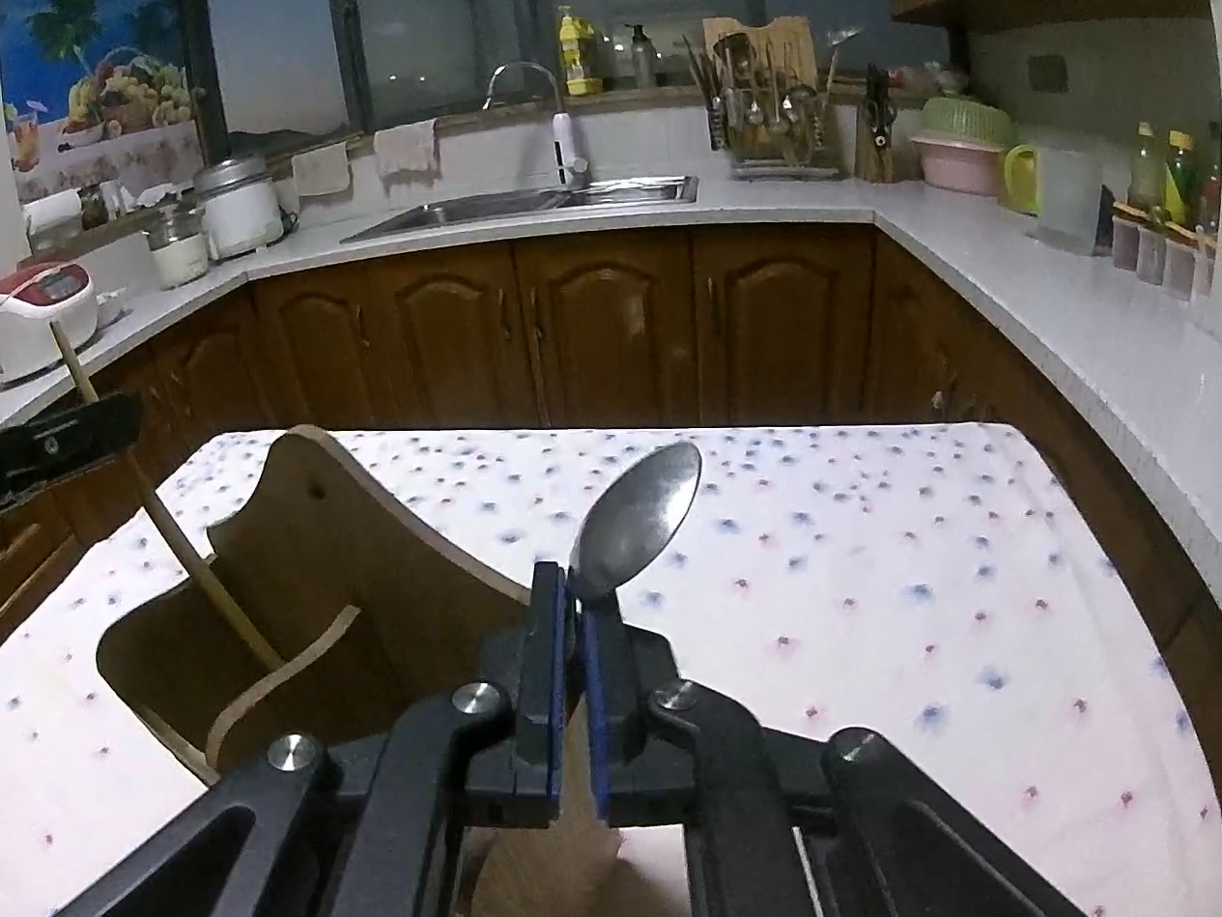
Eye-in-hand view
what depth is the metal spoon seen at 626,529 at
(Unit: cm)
10.8 cm
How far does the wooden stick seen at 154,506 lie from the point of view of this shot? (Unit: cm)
16.4 cm
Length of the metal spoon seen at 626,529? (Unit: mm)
36 mm
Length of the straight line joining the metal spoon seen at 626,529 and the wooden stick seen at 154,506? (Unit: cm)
15.8 cm
